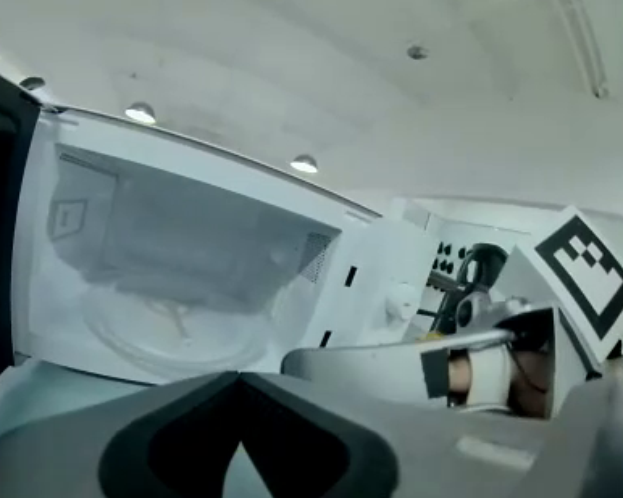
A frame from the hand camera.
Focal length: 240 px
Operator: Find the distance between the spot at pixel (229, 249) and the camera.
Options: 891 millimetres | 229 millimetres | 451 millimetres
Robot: 451 millimetres
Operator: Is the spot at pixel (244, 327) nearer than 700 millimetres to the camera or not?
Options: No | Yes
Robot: Yes
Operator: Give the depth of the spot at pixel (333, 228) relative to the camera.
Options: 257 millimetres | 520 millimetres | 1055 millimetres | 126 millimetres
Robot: 257 millimetres
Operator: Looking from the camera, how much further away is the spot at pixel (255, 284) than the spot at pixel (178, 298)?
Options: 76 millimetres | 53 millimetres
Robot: 76 millimetres
